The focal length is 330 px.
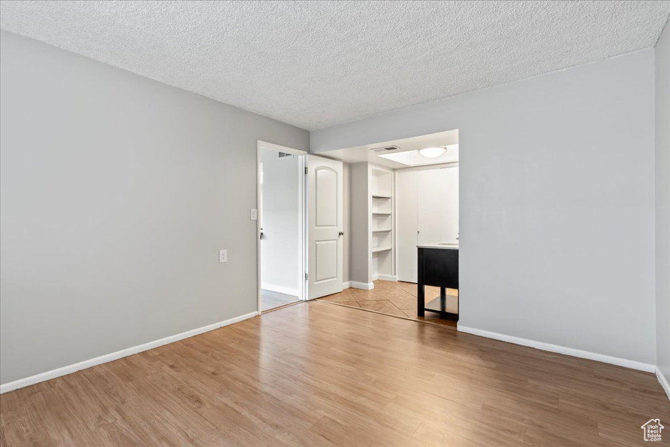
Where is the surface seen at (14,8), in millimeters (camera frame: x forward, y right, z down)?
(1972, -1945, -1305)

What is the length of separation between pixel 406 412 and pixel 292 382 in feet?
2.64

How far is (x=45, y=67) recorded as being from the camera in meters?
2.37

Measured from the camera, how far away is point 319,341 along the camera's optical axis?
3.06 m

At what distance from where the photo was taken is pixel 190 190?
3250 millimetres

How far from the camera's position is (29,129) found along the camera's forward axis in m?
2.29

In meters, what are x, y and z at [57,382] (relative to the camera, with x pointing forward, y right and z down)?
(2.31, -1.97, 1.13)

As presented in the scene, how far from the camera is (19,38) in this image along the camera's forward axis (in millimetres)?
2252

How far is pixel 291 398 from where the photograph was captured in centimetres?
207

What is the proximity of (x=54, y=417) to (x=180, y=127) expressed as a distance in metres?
2.43

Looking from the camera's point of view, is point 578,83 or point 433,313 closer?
point 578,83

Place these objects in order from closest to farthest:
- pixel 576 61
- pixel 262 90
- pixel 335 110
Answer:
pixel 576 61 → pixel 262 90 → pixel 335 110

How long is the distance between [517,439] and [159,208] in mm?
3141

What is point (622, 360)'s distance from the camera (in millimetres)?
2514

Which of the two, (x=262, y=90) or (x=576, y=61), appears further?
(x=262, y=90)

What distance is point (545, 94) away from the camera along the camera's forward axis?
2840mm

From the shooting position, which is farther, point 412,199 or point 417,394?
point 412,199

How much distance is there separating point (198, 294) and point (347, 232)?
2.83 m

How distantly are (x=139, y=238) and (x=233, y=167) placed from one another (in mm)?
1242

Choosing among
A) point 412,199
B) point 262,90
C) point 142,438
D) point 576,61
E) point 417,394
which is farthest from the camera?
point 412,199

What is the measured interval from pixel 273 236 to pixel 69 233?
2957mm

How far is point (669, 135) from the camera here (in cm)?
204

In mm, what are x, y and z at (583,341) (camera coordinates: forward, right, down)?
(2682, 2047, 971)
